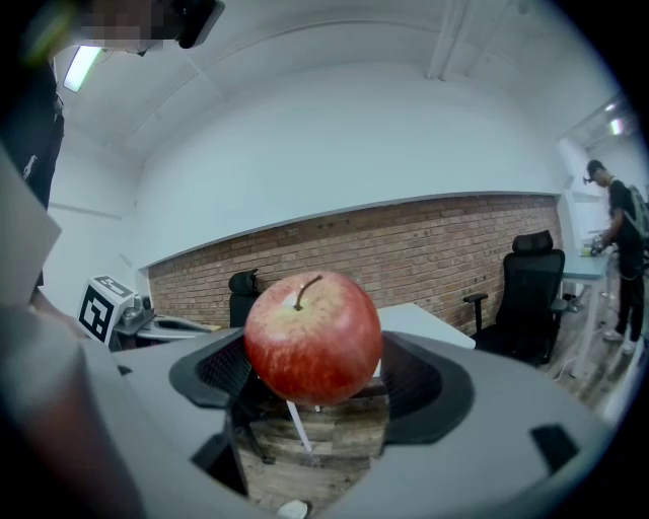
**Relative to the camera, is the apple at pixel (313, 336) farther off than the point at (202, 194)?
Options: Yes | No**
No

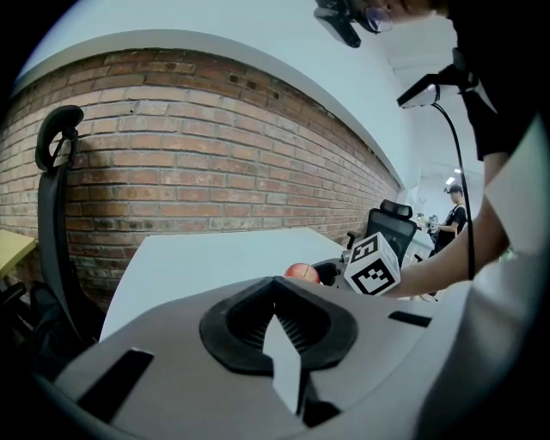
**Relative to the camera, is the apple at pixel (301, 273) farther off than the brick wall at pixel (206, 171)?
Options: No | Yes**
No

